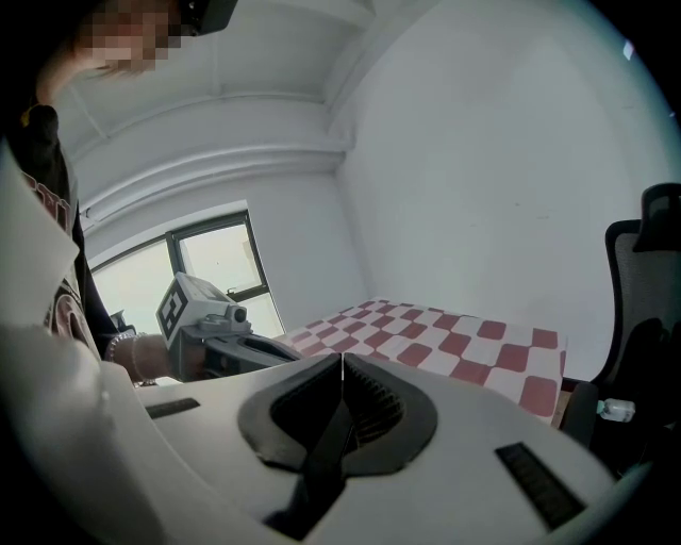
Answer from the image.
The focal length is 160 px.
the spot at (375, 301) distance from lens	0.82 m
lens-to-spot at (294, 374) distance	0.07 m
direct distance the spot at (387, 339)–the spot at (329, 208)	1.62 m
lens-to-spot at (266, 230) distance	1.47 m
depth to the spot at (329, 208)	1.76 m
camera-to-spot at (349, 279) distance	1.87 m
